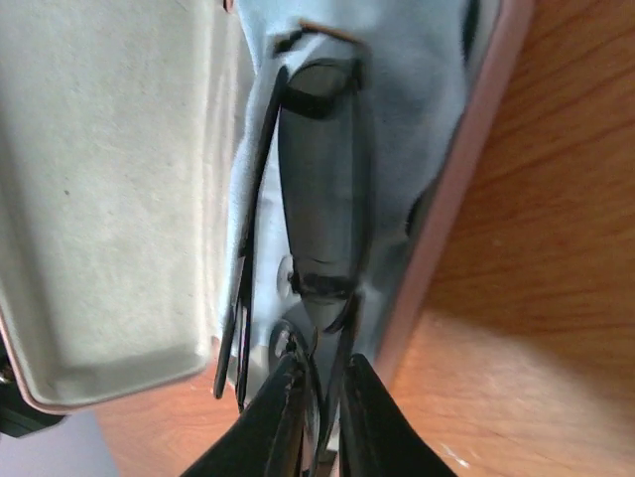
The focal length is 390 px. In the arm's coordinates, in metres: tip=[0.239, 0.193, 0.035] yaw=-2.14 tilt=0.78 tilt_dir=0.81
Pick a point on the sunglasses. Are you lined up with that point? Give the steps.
Sunglasses: pixel (317, 189)
Going straight down, the gripper lands at: (374, 334)
Error right in the picture ≈ -0.010 m
Error up in the picture ≈ 0.042 m
Picture right, in the arm's axes = (cos(yaw), sin(yaw)) = (cos(-2.14), sin(-2.14)) = (-0.539, -0.842)
Picture up, in the arm's axes = (-sin(yaw), cos(yaw)) = (0.842, -0.539)
Move = error right * picture right + error up * picture up = -0.010 * (-0.539, -0.842) + 0.042 * (0.842, -0.539) = (0.041, -0.014) m
New position = tip + move = (0.239, 0.193) + (0.041, -0.014) = (0.280, 0.179) m
Distance to move = sqrt(0.041^2 + (-0.014)^2) = 0.043 m
Lined up (within 0.02 m)? 0.043 >= 0.02, so no
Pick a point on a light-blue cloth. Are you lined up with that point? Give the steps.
Light-blue cloth: pixel (417, 89)
Going straight down, the gripper lands at: (374, 334)
Error right in the picture ≈ 0.008 m
Error up in the picture ≈ 0.064 m
Picture right, in the arm's axes = (cos(yaw), sin(yaw)) = (cos(-2.14), sin(-2.14)) = (-0.539, -0.842)
Picture up, in the arm's axes = (-sin(yaw), cos(yaw)) = (0.842, -0.539)
Move = error right * picture right + error up * picture up = 0.008 * (-0.539, -0.842) + 0.064 * (0.842, -0.539) = (0.050, -0.041) m
New position = tip + move = (0.239, 0.193) + (0.050, -0.041) = (0.289, 0.152) m
Distance to move = sqrt(0.050^2 + (-0.041)^2) = 0.065 m
Lined up (within 0.02 m)? 0.065 >= 0.02, so no
